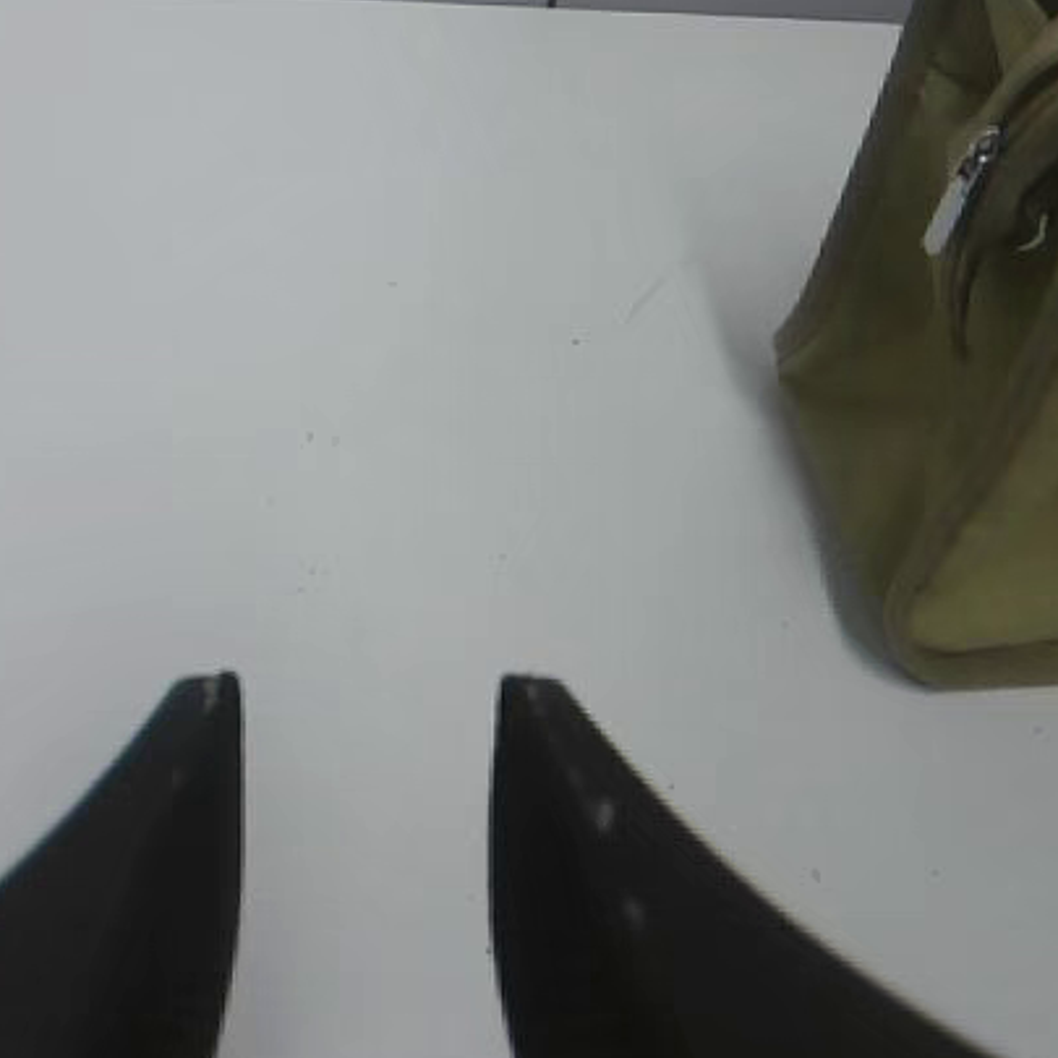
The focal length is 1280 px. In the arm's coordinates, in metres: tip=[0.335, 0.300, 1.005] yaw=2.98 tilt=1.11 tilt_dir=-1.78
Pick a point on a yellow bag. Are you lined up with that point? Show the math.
Yellow bag: at (1020, 421)
Going straight down, the gripper lands: below the picture
Error right in the picture: about 0.183 m
Error up in the picture: about 0.173 m
Picture right, in the arm's axes = (cos(yaw), sin(yaw)) = (cos(2.98), sin(2.98)) = (-0.987, 0.161)
Picture up, in the arm's axes = (-sin(yaw), cos(yaw)) = (-0.161, -0.987)
Move = error right * picture right + error up * picture up = 0.183 * (-0.987, 0.161) + 0.173 * (-0.161, -0.987) = (-0.208, -0.141) m
Target = tip + move = (0.335, 0.300) + (-0.208, -0.141) = (0.127, 0.159) m
Distance to move = sqrt((-0.208)^2 + (-0.141)^2) = 0.251 m
Lined up (within 0.02 m)? 0.251 >= 0.02, so no
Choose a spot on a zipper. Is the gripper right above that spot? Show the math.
Zipper: at (957, 199)
Going straight down, the gripper lands: below the picture
Error right in the picture: about 0.169 m
Error up in the picture: about 0.224 m
Picture right, in the arm's axes = (cos(yaw), sin(yaw)) = (cos(2.98), sin(2.98)) = (-0.987, 0.161)
Picture up, in the arm's axes = (-sin(yaw), cos(yaw)) = (-0.161, -0.987)
Move = error right * picture right + error up * picture up = 0.169 * (-0.987, 0.161) + 0.224 * (-0.161, -0.987) = (-0.203, -0.194) m
Target = tip + move = (0.335, 0.300) + (-0.203, -0.194) = (0.132, 0.106) m
Distance to move = sqrt((-0.203)^2 + (-0.194)^2) = 0.281 m
Lined up (within 0.02 m)? 0.281 >= 0.02, so no
